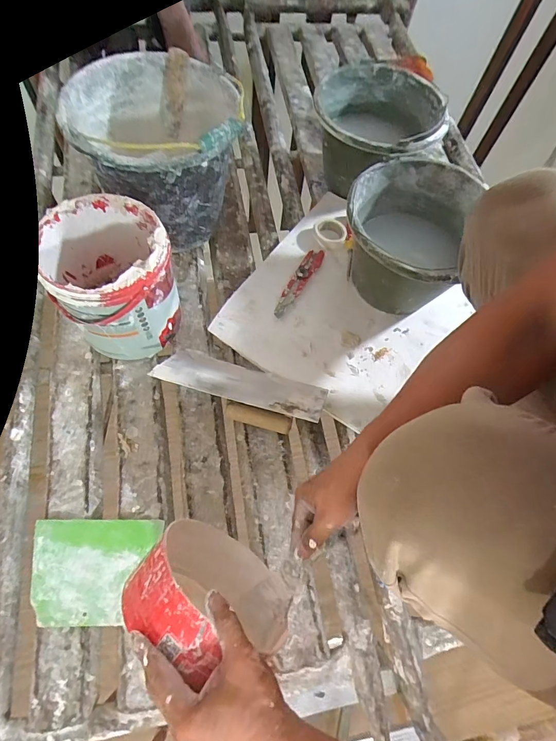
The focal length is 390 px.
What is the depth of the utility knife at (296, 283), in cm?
72.6
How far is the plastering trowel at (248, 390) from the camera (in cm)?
63.5
